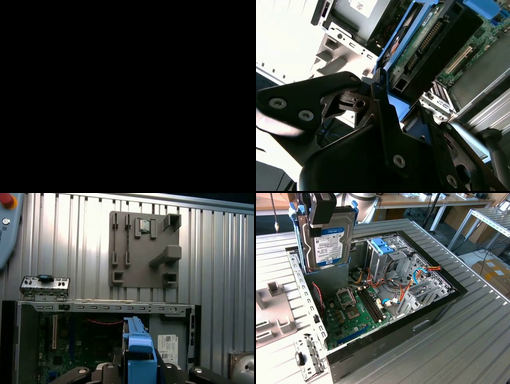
Under 0.79 m from the camera, the spot at (179, 291)? Yes or no? -> Yes.
does the spot at (160, 346) sit closer to the lens than the spot at (60, 357) does
Yes or no? -> Yes.
I need the actual distance from the grey fixture plate at pixel (144, 247) to the pendant at pixel (5, 223), not the on-screen one. Give it in m. -> Approx. 0.36 m.
What is the distance between the camera and the grey fixture plate at pixel (144, 247)? Give it in m. -> Approx. 0.48 m.
Measure how far the spot at (60, 357) and the spot at (160, 346) are from each other. Give it in m. -> Approx. 0.27 m.
Which is the more faraway one, the pendant at pixel (5, 223) or the spot at (239, 248)? -> The spot at (239, 248).
the depth at the spot at (45, 318)? Give it in m. -> Approx. 0.42 m.
